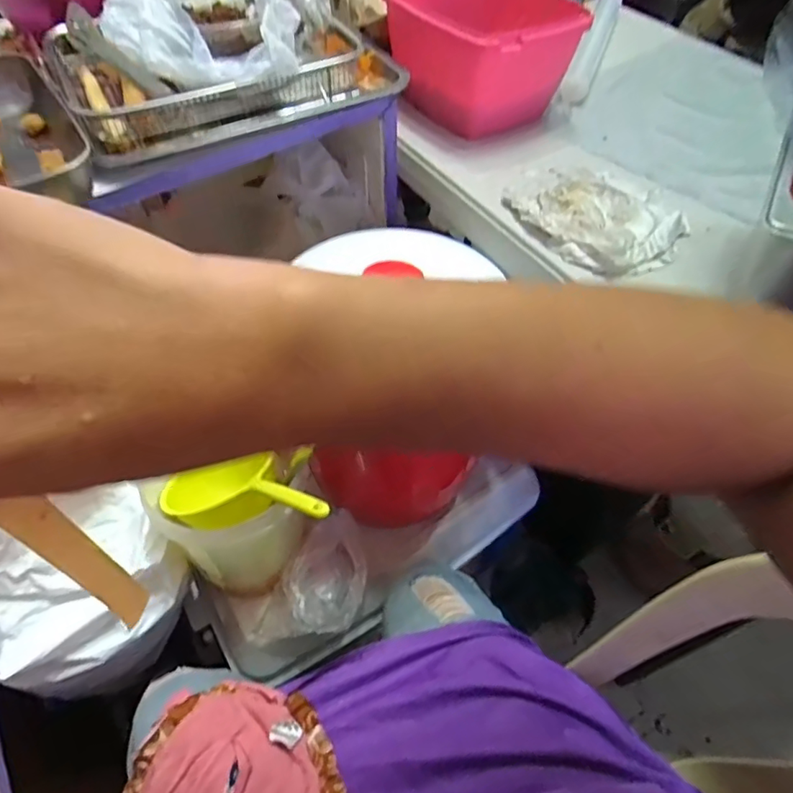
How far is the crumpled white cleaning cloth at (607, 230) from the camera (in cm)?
56.5
